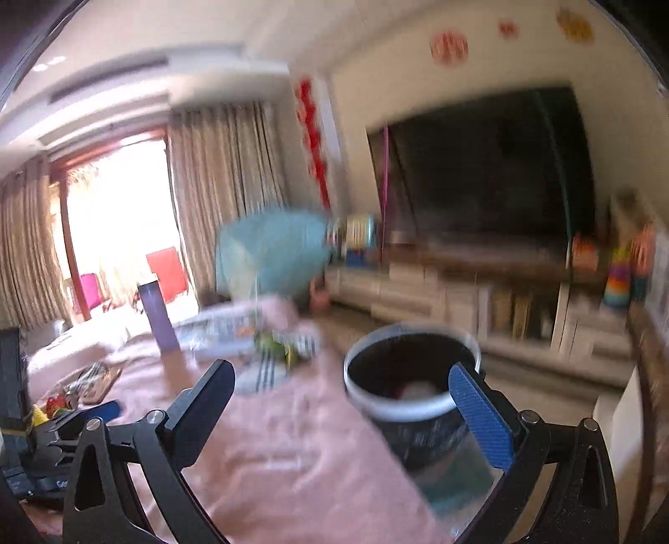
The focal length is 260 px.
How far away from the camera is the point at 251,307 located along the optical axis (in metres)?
0.762

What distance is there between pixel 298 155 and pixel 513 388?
2.559m

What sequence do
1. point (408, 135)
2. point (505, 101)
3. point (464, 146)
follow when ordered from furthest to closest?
point (408, 135), point (464, 146), point (505, 101)

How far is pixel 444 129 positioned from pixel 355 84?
0.927 meters

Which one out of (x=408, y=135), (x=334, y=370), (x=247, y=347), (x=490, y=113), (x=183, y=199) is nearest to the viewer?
(x=334, y=370)

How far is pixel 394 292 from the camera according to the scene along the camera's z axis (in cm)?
138.2

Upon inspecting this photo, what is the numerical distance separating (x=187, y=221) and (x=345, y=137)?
5.476 feet

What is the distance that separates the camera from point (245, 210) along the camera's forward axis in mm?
2505

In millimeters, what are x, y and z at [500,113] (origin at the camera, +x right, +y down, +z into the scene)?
(719, -781, 796)

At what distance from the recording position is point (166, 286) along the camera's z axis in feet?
10.531

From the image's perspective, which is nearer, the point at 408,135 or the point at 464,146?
the point at 464,146

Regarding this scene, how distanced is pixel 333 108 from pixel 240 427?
221.3 cm

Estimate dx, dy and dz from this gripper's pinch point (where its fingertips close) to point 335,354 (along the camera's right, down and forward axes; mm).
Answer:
(-11, 88, 341)

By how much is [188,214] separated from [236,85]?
138.7 centimetres

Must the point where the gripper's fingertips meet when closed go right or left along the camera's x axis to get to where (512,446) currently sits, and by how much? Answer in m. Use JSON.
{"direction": "right", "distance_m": 0.050}

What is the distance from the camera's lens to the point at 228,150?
2.241 meters

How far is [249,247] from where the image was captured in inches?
77.47

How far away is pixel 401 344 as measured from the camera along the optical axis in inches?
17.79

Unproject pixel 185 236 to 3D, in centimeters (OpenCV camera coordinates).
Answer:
(-151.6, -49.3, 216.3)

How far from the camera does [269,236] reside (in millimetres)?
2031

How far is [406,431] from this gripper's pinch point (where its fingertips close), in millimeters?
223

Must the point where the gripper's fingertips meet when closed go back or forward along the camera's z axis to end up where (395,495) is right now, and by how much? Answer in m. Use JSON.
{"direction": "forward", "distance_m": 0.053}

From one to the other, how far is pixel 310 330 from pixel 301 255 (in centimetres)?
133.8

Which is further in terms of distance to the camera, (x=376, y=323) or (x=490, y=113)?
(x=376, y=323)

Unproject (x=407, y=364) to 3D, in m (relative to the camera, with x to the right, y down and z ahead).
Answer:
(0.123, 0.143, 0.451)

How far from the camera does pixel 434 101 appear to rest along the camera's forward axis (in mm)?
1105

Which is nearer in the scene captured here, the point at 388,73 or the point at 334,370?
the point at 334,370
